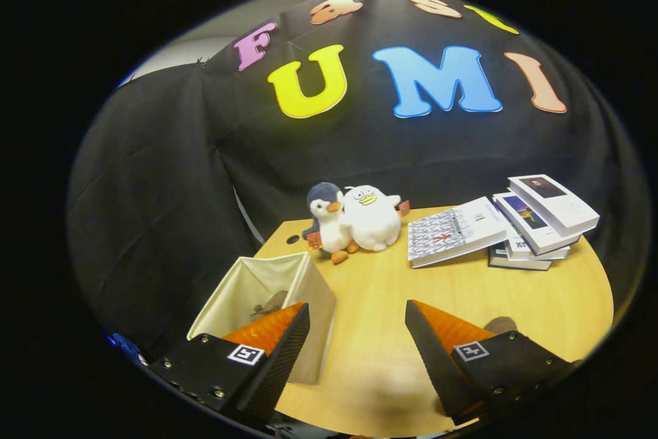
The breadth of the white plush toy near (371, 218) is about 0.156 m.
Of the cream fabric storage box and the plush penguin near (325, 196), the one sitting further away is the plush penguin.
